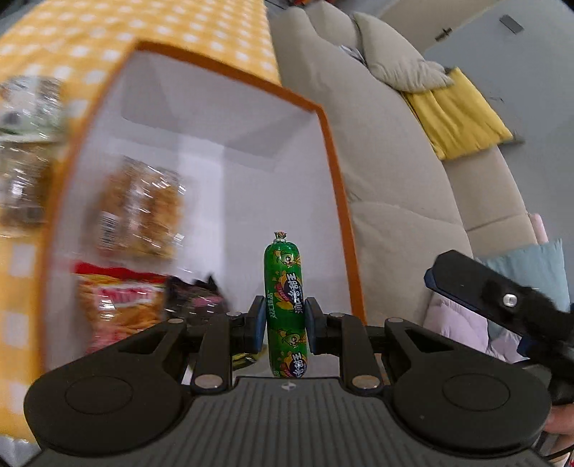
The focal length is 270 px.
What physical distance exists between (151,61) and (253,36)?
0.42 meters

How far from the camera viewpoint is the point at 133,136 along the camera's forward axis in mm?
237

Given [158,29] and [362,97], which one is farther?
[362,97]

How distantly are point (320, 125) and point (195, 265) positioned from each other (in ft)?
0.63

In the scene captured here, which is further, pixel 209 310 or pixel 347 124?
pixel 347 124

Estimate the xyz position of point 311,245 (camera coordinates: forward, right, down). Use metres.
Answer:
(0.259, 0.022, 0.006)

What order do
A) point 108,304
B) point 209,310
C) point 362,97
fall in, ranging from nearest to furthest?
point 108,304 < point 209,310 < point 362,97

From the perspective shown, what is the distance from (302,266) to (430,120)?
3.206ft

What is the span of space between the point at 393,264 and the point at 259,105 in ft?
1.23

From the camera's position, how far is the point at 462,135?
834 mm

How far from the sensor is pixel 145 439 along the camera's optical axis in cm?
3.6

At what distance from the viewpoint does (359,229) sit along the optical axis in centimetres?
50.7

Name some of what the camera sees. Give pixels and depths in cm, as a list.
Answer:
- dark packet (196, 295): 20.3 cm
- red-and-orange bag (118, 298): 15.9 cm
- green sausage stick (286, 284): 13.9 cm

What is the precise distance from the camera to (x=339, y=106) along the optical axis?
0.61 meters

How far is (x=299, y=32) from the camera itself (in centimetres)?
76.5

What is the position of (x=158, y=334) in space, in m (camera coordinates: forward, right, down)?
(0.083, -0.046, 0.034)

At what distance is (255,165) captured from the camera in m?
0.33

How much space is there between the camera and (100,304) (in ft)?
0.49
